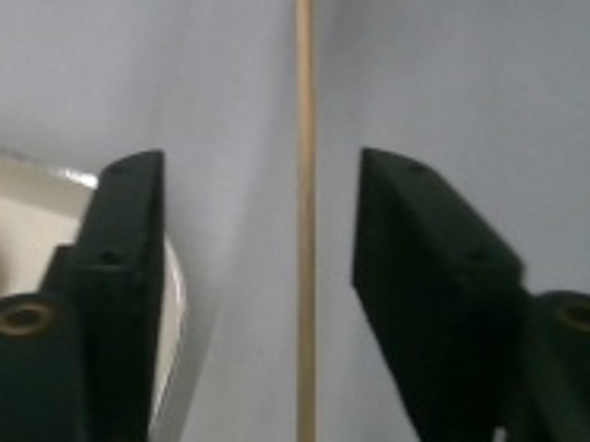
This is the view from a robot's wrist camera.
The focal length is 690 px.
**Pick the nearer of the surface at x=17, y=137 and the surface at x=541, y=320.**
the surface at x=541, y=320

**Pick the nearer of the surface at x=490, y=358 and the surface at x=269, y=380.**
the surface at x=490, y=358

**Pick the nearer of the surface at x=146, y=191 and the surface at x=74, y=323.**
the surface at x=74, y=323

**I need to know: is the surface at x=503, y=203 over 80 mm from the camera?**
yes

